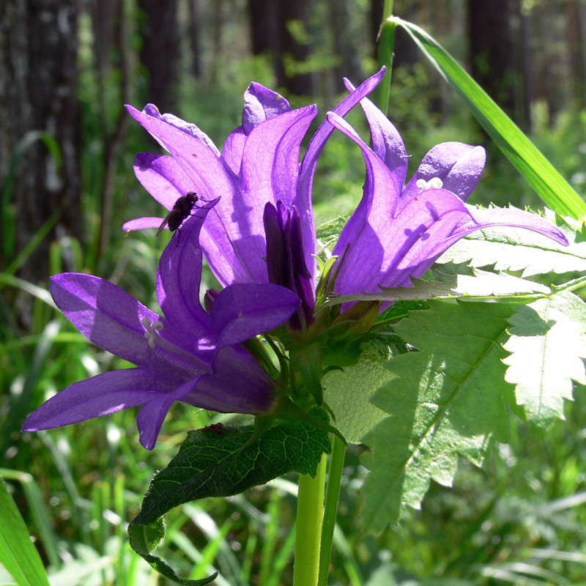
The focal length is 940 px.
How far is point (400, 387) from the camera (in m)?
0.099
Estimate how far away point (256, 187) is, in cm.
11.5
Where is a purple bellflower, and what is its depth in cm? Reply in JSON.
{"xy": [168, 343], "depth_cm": 11.2}
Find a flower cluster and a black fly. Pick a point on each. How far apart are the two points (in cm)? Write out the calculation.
Flower cluster: pixel (258, 253), depth ≈ 11.8 cm
Black fly: pixel (179, 212), depth ≈ 11.2 cm
Gap across the image ≈ 1.0 cm
Depth gap = 11.8 - 11.2 = 0.6 cm
Straight-line distance = sqrt(gap across the image^2 + depth gap^2) = sqrt(1.0^2 + 0.6^2) = 1.2 cm
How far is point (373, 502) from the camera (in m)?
0.095
